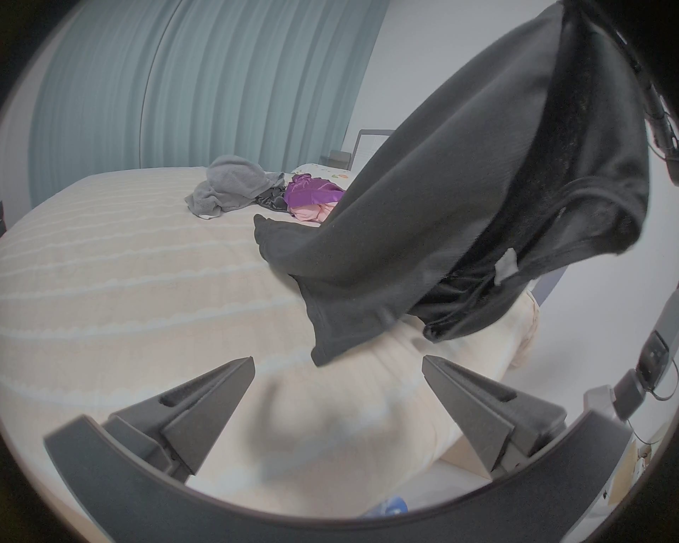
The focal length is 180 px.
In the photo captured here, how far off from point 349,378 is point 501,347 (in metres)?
0.284

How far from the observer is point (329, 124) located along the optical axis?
1.370 m

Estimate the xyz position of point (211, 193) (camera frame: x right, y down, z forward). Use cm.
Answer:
(-27.6, -16.8, 33.1)

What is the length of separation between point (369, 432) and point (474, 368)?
6.80 inches

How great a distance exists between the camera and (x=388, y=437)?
0.115 meters

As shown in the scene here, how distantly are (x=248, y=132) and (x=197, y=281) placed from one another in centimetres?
151.3

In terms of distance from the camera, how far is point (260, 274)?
24.3 cm

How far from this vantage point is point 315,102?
1.187m

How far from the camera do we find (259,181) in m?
0.457

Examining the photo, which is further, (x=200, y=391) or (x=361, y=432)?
(x=361, y=432)

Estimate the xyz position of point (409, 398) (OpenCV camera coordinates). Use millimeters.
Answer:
(68, 122, 147)

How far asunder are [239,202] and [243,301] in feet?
1.148

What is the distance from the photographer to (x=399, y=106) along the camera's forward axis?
0.896 m

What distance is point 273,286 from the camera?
0.231m

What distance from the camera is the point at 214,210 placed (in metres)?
0.352

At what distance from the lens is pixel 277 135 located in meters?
1.228

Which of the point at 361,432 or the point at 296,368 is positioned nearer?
the point at 361,432

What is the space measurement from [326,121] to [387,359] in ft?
6.033

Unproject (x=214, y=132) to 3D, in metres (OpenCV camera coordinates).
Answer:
(-0.928, -1.039, 0.999)

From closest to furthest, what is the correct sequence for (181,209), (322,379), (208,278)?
(322,379) < (208,278) < (181,209)

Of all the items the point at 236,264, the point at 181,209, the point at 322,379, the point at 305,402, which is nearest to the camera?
the point at 305,402

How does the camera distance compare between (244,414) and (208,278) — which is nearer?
(244,414)

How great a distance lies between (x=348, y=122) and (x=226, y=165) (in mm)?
1529
